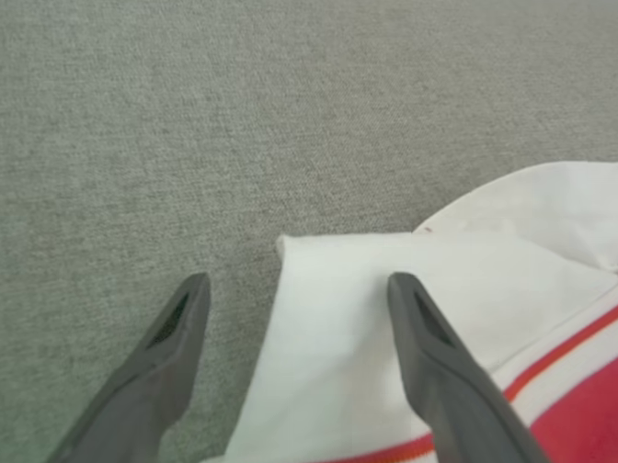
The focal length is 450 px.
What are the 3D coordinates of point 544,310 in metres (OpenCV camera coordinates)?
(0.065, 0.022, 0.124)

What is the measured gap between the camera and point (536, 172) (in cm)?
13.1

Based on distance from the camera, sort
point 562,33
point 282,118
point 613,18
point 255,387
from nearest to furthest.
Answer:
point 255,387 < point 282,118 < point 562,33 < point 613,18

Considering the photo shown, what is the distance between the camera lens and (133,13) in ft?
0.483

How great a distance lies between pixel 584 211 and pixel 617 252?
2.1cm

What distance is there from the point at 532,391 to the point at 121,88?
0.141 m

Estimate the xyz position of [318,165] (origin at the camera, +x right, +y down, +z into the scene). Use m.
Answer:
(0.003, -0.020, 0.140)

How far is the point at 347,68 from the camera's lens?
0.558 ft

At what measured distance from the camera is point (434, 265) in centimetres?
11.1

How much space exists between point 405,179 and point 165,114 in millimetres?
79

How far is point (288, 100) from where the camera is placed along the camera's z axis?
15.0cm

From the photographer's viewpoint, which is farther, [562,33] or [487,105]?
[562,33]

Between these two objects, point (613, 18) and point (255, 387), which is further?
point (613, 18)

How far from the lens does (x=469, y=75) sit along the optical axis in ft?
0.643

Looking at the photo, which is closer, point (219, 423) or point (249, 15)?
point (219, 423)

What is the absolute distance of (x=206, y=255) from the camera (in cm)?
11.3

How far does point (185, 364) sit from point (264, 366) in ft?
0.066

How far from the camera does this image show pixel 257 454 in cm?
9.4

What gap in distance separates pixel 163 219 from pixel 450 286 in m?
0.074

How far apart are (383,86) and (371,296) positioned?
98mm

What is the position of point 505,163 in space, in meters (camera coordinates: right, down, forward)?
(0.075, -0.026, 0.174)

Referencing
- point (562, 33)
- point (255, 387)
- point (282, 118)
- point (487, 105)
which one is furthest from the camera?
point (562, 33)

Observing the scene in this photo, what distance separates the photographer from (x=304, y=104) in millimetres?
152
